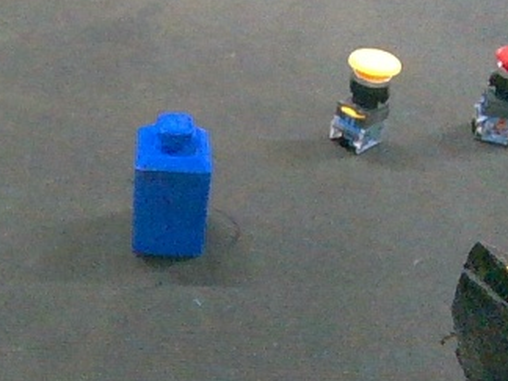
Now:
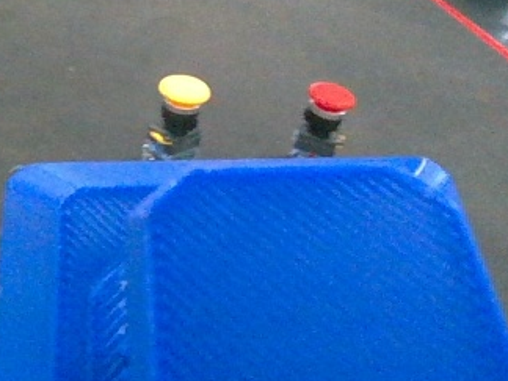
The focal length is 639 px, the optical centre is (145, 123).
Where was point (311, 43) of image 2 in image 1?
[457, 12]
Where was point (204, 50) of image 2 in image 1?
[353, 28]
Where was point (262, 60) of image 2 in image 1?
[414, 32]
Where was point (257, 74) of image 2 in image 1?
[413, 47]
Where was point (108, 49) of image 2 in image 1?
[260, 34]
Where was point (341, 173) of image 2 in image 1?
moved
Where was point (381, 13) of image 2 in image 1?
out of view
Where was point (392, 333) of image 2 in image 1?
out of view
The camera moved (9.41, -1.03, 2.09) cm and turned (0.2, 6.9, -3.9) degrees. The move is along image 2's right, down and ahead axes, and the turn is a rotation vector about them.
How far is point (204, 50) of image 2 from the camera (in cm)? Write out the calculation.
Match in image 1: (353, 28)
Lens distortion: small
With the camera's turn undone = (353, 28) rotated by (-0.2, -6.9, 3.9) degrees = (276, 45)
Disparity in x = 276 - 204 = 72 px
Pixels from centre = 276 - 145 = 131 px
Depth = (focal length × move right - pixels from centre × move ahead) / disparity = (639 × 9.41 - 131 × 2.09) / 72 = (6012.99 - 273.79) / 72 = 5739.2 / 72 = 79.7 cm
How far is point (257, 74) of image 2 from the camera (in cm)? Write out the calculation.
Match in image 1: (413, 47)
Lens distortion: small
With the camera's turn undone = (413, 47) rotated by (-0.2, -6.9, 3.9) degrees = (331, 67)
Disparity in x = 331 - 257 = 74 px
Pixels from centre = 331 - 145 = 186 px
Depth = (focal length × move right - pixels from centre × move ahead) / disparity = (639 × 9.41 - 186 × 2.09) / 74 = (6012.99 - 388.74) / 74 = 5624.25 / 74 = 76.0 cm
